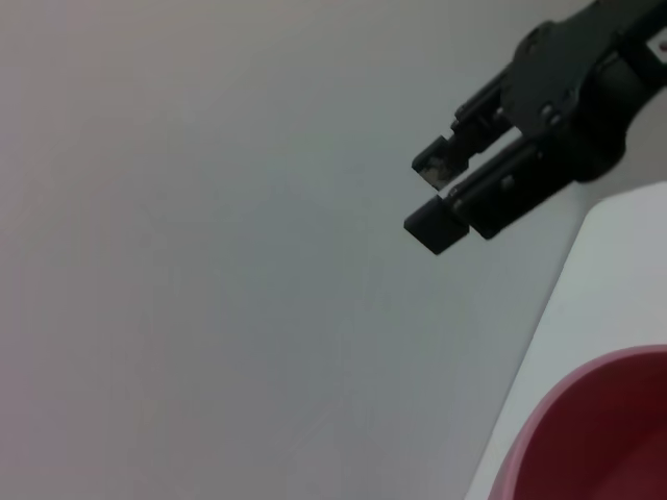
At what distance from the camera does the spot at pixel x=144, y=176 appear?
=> 36.0 centimeters or so.
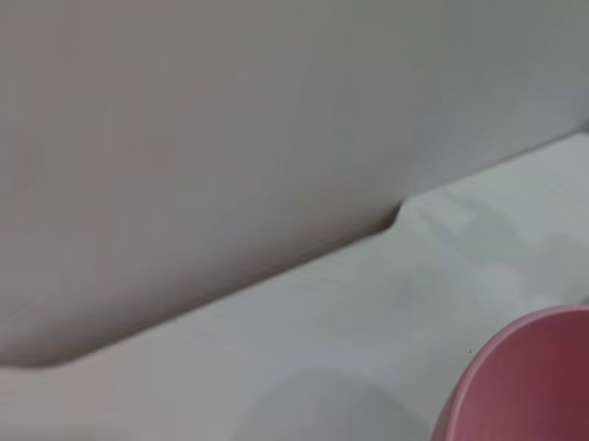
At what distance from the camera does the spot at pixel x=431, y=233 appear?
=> 54.0 centimeters or so.
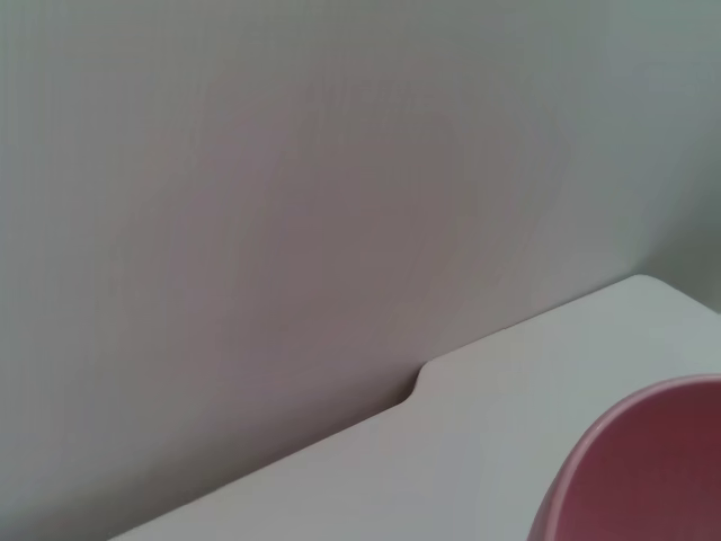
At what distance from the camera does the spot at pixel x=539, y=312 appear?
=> 65.1 centimeters or so.
